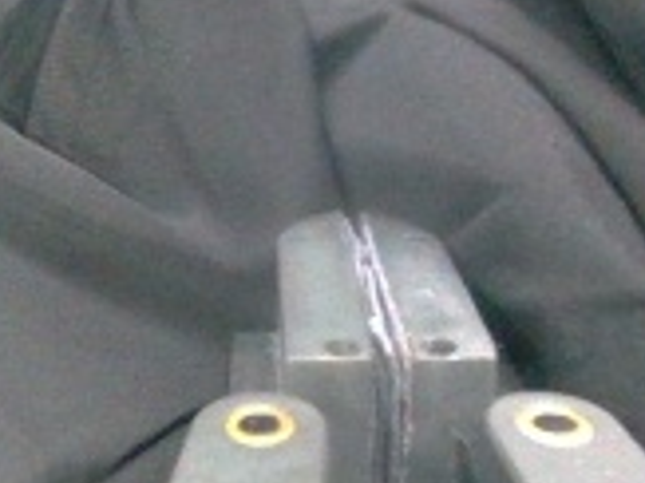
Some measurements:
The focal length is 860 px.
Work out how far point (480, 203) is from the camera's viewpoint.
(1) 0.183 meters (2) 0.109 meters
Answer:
(2)
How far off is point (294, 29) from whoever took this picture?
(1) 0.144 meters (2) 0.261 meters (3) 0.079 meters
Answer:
(1)
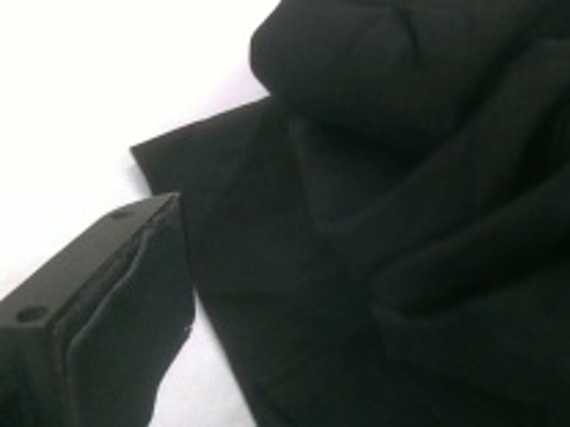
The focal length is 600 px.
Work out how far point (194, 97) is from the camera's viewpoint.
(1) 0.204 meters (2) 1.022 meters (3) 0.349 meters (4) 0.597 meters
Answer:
(1)
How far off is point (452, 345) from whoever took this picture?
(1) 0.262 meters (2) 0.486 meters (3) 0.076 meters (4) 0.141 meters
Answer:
(4)
